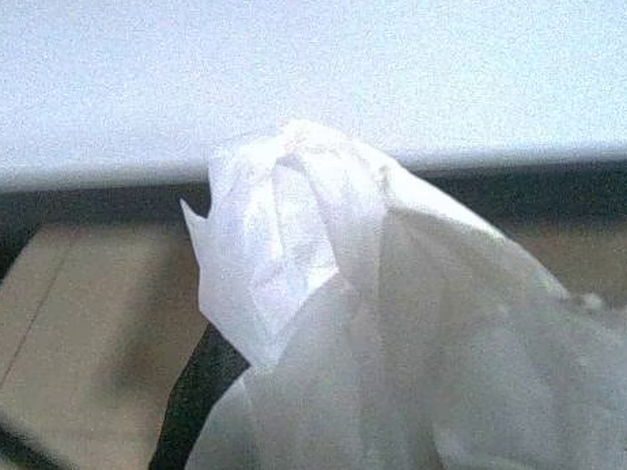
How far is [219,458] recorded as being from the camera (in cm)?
6.5

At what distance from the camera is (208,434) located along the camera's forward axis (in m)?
0.066

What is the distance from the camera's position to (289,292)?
0.251ft

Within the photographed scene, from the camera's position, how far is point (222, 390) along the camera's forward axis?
70mm

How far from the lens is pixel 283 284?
0.077 metres

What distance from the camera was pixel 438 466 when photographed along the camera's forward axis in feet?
0.230

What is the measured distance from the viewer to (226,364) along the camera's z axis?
0.071 m
